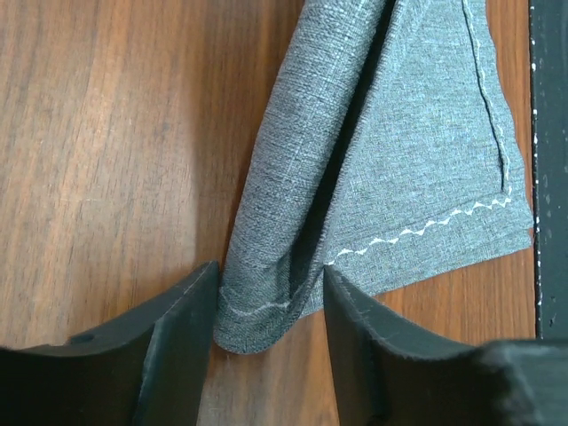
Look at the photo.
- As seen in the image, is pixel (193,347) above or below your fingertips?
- Pixel (193,347) appears below the fingertips in the image.
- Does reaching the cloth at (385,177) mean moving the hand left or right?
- That's right.
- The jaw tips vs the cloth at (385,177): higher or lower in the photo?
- The jaw tips are lower in the photo.
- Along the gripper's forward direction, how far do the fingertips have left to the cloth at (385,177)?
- Roughly 7.4 cm ahead of the tips.
